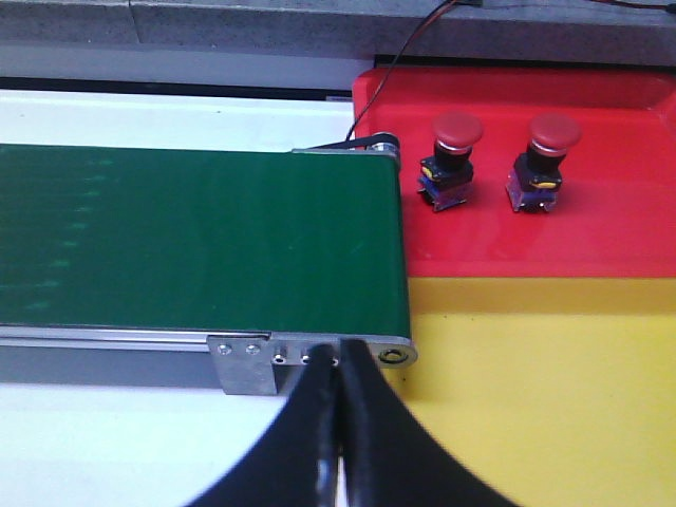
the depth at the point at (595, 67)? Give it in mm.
Approx. 505 millimeters
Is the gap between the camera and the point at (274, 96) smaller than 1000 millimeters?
Yes
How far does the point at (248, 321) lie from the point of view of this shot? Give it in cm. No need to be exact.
Approx. 28 centimeters
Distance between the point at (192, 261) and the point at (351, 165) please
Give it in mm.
Approx. 130 millimeters
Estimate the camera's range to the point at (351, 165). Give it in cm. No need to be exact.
Approx. 37 centimeters
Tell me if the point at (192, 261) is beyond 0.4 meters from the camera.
No
